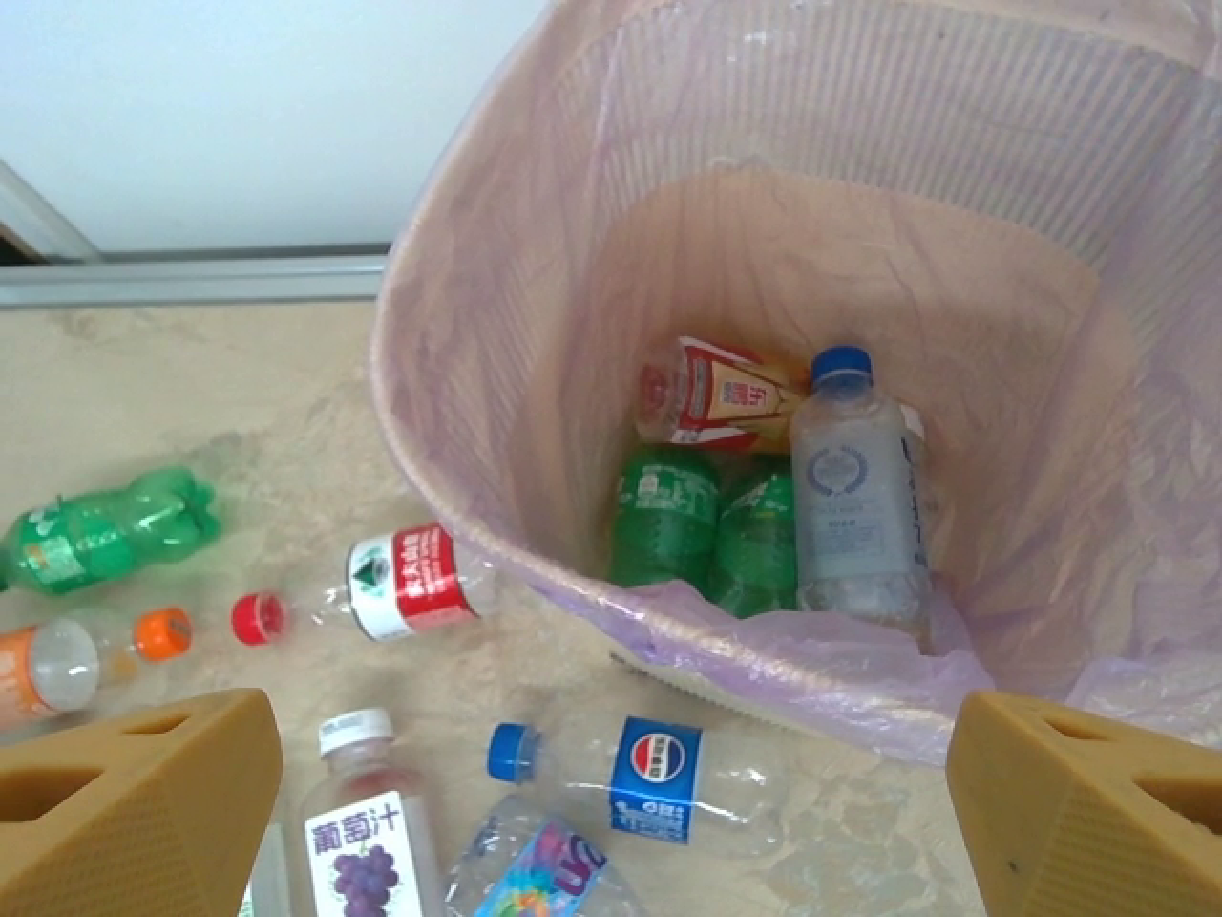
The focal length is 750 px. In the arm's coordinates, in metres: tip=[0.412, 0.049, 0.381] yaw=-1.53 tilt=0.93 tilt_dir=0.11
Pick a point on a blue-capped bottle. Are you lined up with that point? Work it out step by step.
Blue-capped bottle: pixel (663, 782)
Where the gripper would land, going straight down: (667, 799)
Gap right in the picture: about -0.003 m
Gap up in the picture: about 0.008 m
Picture right, in the arm's axes = (cos(yaw), sin(yaw)) = (cos(-1.53), sin(-1.53)) = (0.041, -0.999)
Picture up, in the arm's axes = (-sin(yaw), cos(yaw)) = (0.999, 0.041)
Move = gap right * picture right + gap up * picture up = -0.003 * (0.041, -0.999) + 0.008 * (0.999, 0.041) = (0.008, 0.003) m
New position = tip + move = (0.412, 0.049) + (0.008, 0.003) = (0.420, 0.052) m
Length of the move = sqrt(0.008^2 + 0.003^2) = 0.009 m
Lined up (within 0.02 m)? 0.009 < 0.02, so yes
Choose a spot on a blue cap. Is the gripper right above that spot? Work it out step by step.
Blue cap: pixel (516, 740)
Where the gripper would land, going straight down: (667, 799)
Gap right in the picture: about -0.082 m
Gap up in the picture: about 0.030 m
Picture right, in the arm's axes = (cos(yaw), sin(yaw)) = (cos(-1.53), sin(-1.53)) = (0.041, -0.999)
Picture up, in the arm's axes = (-sin(yaw), cos(yaw)) = (0.999, 0.041)
Move = gap right * picture right + gap up * picture up = -0.082 * (0.041, -0.999) + 0.030 * (0.999, 0.041) = (0.027, 0.083) m
New position = tip + move = (0.412, 0.049) + (0.027, 0.083) = (0.439, 0.132) m
Length of the move = sqrt(0.027^2 + 0.083^2) = 0.087 m
Lined up (within 0.02 m)? 0.087 >= 0.02, so no
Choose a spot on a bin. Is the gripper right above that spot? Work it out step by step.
Bin: pixel (965, 190)
Where the gripper would land, going straight down: (667, 799)
Gap right in the picture: about 0.132 m
Gap up in the picture: about 0.226 m
Picture right, in the arm's axes = (cos(yaw), sin(yaw)) = (cos(-1.53), sin(-1.53)) = (0.041, -0.999)
Picture up, in the arm's axes = (-sin(yaw), cos(yaw)) = (0.999, 0.041)
Move = gap right * picture right + gap up * picture up = 0.132 * (0.041, -0.999) + 0.226 * (0.999, 0.041) = (0.231, -0.123) m
New position = tip + move = (0.412, 0.049) + (0.231, -0.123) = (0.643, -0.074) m
Length of the move = sqrt(0.231^2 + (-0.123)^2) = 0.262 m
Lined up (within 0.02 m)? 0.262 >= 0.02, so no
